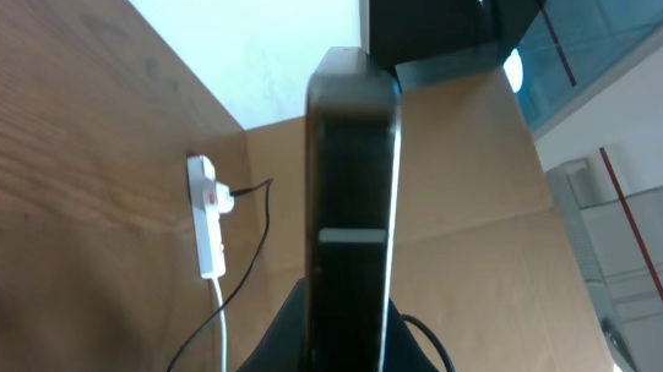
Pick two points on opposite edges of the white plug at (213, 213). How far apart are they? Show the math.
Real size ~ 20.4 cm
Opposite edges: (206, 157), (221, 275)
Size in the image = sqrt((221 - 206)**2 + (275 - 157)**2) = 119 px
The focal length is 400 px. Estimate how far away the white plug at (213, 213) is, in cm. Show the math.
Depth = focal length * real size / size in the image = 400 * 20.4 / 119 = 68.6 cm
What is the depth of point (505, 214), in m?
1.027
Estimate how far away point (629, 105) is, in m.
1.893
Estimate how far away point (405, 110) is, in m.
1.123
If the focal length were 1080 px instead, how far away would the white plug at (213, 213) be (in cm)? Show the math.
Depth = focal length * real size / size in the image = 1080 * 20.4 / 119 = 185.1 cm
